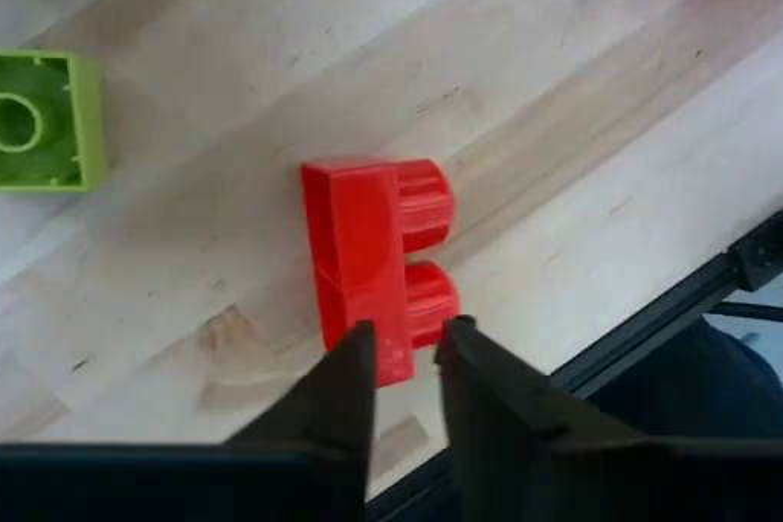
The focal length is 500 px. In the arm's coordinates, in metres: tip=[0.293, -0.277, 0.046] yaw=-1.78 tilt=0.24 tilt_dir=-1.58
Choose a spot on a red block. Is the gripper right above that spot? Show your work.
Red block: at (359, 263)
Going straight down, the gripper lands at: (377, 297)
Offset right in the image ≈ -0.005 m
Offset up in the image ≈ 0.009 m
Image right, in the arm's axes = (cos(yaw), sin(yaw)) = (cos(-1.78), sin(-1.78)) = (-0.208, -0.978)
Image up, in the arm's axes = (-sin(yaw), cos(yaw)) = (0.978, -0.208)
Move = offset right * image right + offset up * image up = -0.005 * (-0.208, -0.978) + 0.009 * (0.978, -0.208) = (0.010, 0.003) m
Goal = tip + move = (0.293, -0.277) + (0.010, 0.003) = (0.303, -0.274) m
Length of the move = sqrt(0.010^2 + 0.003^2) = 0.010 m
Lined up (within 0.02 m)? 0.010 < 0.02, so yes
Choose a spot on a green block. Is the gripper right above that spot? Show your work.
Green block: at (11, 121)
Going straight down, the gripper lands at: (377, 297)
Offset right in the image ≈ -0.086 m
Offset up in the image ≈ 0.046 m
Image right, in the arm's axes = (cos(yaw), sin(yaw)) = (cos(-1.78), sin(-1.78)) = (-0.208, -0.978)
Image up, in the arm's axes = (-sin(yaw), cos(yaw)) = (0.978, -0.208)
Move = offset right * image right + offset up * image up = -0.086 * (-0.208, -0.978) + 0.046 * (0.978, -0.208) = (0.063, 0.075) m
Goal = tip + move = (0.293, -0.277) + (0.063, 0.075) = (0.356, -0.202) m
Length of the move = sqrt(0.063^2 + 0.075^2) = 0.098 m
Lined up (within 0.02 m)? 0.098 >= 0.02, so no
